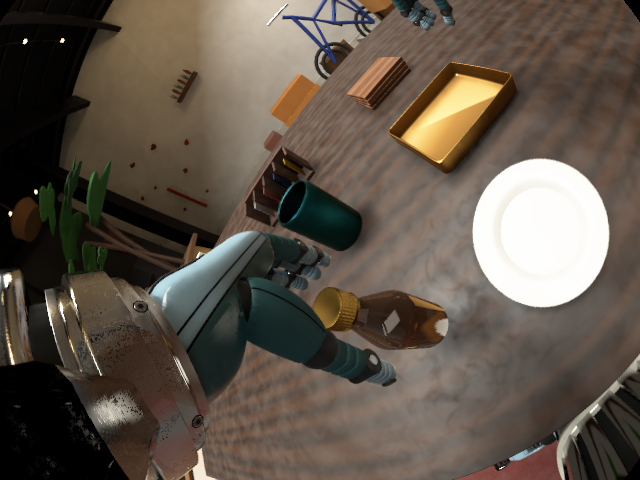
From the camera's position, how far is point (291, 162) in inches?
26.61

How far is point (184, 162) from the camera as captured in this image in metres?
3.559

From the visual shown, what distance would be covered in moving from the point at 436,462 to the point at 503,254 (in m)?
0.267

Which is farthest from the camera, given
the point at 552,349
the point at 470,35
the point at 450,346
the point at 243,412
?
the point at 243,412

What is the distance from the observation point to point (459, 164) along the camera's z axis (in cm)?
30.1

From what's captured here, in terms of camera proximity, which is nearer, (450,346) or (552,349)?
(552,349)

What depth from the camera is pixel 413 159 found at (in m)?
0.380

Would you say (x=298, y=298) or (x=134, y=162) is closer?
(x=298, y=298)

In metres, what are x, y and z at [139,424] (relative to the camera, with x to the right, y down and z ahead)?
(-0.022, 0.022, 0.016)

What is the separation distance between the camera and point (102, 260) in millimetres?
1575

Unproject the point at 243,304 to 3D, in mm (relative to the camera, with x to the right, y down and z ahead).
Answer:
(-26, 22, 74)

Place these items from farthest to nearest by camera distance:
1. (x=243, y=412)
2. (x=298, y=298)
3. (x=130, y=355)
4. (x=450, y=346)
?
(x=243, y=412)
(x=450, y=346)
(x=298, y=298)
(x=130, y=355)

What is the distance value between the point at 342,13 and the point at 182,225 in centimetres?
413.4

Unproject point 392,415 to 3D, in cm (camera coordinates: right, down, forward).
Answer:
(9.8, 23.8, 24.3)

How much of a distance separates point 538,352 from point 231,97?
13.743 feet

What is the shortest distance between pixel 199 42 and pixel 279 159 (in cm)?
370.2

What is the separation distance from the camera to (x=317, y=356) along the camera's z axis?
0.276 ft

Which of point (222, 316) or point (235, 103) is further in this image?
point (235, 103)

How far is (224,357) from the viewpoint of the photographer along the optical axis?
0.190 feet

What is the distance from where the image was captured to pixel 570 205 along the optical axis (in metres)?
0.152

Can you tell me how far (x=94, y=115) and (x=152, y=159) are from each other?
1.569 m

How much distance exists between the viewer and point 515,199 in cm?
21.5

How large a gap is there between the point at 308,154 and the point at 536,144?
0.649 metres
